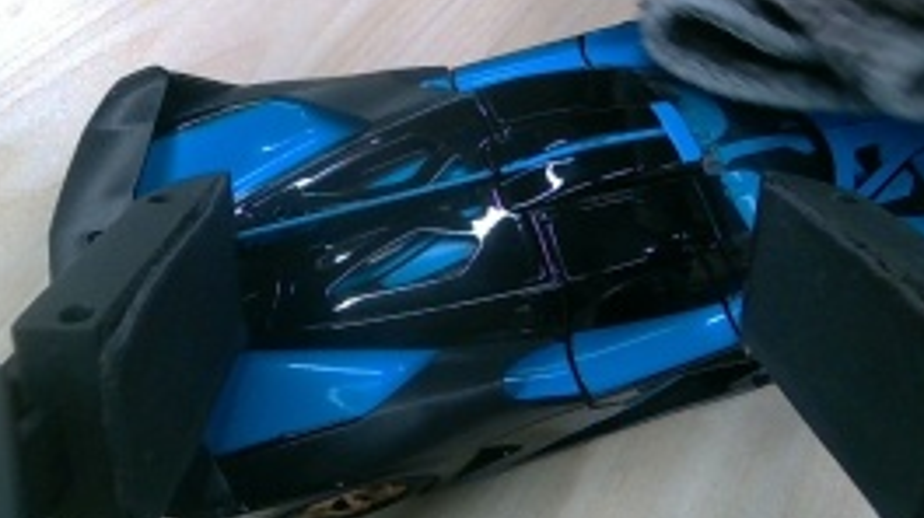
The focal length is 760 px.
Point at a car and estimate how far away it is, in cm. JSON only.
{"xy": [495, 208], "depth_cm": 10.6}
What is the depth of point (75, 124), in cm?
15.5
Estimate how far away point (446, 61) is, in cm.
16.8
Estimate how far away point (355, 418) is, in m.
0.095
